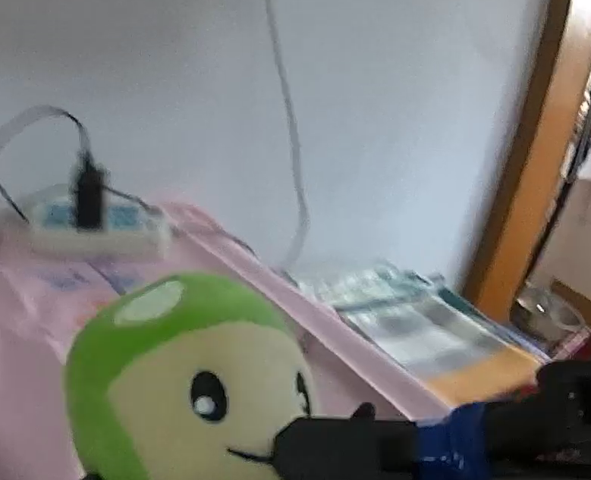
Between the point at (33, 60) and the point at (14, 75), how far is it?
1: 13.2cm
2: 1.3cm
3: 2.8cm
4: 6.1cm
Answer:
3
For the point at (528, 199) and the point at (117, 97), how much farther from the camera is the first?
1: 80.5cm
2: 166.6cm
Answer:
1
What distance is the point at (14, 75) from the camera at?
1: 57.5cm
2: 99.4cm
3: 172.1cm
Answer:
1
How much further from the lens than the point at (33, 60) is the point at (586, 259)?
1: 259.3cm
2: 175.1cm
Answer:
2
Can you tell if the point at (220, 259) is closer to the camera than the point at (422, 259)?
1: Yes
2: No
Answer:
1
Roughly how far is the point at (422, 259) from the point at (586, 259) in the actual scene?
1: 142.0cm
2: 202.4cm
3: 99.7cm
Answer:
1
